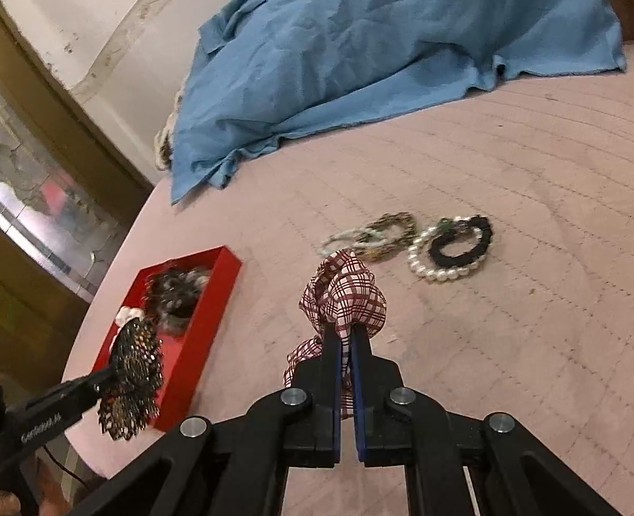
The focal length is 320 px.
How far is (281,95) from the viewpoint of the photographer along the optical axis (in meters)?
0.53

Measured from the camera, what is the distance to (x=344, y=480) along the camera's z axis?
0.590ft

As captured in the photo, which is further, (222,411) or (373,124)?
(373,124)

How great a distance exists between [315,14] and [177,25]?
64.5cm

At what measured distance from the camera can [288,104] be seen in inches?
21.43

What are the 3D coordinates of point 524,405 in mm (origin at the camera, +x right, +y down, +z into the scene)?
(124, 92, 150)

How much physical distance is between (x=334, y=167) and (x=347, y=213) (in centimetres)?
11.0

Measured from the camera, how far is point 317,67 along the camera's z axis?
18.77 inches

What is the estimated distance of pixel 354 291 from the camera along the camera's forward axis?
0.434 ft

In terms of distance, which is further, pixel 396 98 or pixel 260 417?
pixel 396 98

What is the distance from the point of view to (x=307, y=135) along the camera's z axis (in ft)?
1.84

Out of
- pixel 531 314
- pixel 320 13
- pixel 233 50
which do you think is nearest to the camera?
pixel 531 314

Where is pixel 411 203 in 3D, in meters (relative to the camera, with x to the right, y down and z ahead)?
(0.096, -0.055, 0.315)

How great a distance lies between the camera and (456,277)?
23.6cm

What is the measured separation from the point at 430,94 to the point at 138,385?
0.51m

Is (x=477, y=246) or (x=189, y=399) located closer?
(x=477, y=246)

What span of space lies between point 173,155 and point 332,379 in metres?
0.80

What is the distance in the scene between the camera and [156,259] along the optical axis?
0.59 metres

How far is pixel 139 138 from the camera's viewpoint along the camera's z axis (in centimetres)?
119.5

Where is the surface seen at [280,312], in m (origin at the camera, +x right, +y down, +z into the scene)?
(-0.037, 0.055, 0.319)

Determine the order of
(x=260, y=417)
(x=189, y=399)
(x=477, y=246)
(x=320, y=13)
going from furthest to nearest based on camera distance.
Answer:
(x=320, y=13), (x=189, y=399), (x=477, y=246), (x=260, y=417)

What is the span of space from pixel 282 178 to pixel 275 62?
0.739 ft
